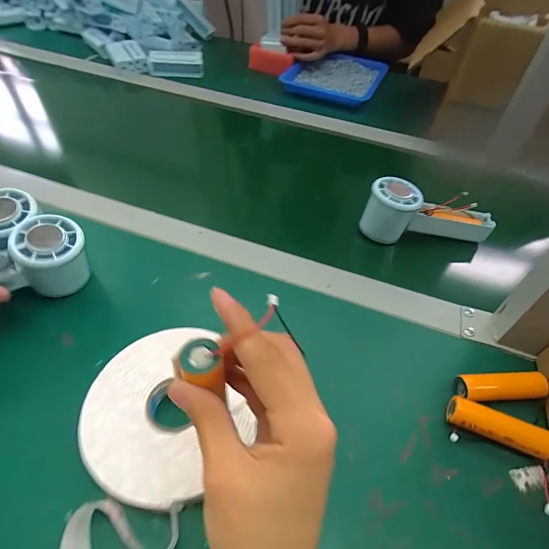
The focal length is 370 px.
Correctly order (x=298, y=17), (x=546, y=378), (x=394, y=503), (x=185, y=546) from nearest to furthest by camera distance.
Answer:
(x=185, y=546)
(x=394, y=503)
(x=546, y=378)
(x=298, y=17)

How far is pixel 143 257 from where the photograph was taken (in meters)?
0.400

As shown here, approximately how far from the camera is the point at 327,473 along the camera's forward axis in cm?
15.5

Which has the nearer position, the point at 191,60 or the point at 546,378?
the point at 546,378

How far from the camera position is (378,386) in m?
0.324

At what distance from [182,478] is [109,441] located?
58 mm

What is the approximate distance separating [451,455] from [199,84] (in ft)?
2.305

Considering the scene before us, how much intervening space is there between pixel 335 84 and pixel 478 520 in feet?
2.241

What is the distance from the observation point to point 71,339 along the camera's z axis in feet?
1.088

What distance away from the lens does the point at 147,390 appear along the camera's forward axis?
282 mm

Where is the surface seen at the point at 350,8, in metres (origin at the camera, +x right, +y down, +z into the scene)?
(0.169, -0.590, 0.820)

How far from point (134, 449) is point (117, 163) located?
45.59 inches

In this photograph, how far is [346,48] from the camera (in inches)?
32.03

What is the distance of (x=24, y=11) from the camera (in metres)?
0.818

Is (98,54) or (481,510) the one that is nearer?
(481,510)

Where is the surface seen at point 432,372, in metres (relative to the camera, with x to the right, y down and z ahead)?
(0.139, 0.086, 0.325)

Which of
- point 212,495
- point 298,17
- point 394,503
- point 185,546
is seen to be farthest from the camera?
point 298,17

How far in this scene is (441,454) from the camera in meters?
0.284

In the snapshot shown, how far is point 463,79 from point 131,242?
0.530 metres

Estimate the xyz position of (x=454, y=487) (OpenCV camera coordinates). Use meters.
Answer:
(0.132, 0.156, 0.270)

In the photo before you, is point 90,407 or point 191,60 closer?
point 90,407

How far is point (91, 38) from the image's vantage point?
2.498 ft

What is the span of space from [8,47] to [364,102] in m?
0.740
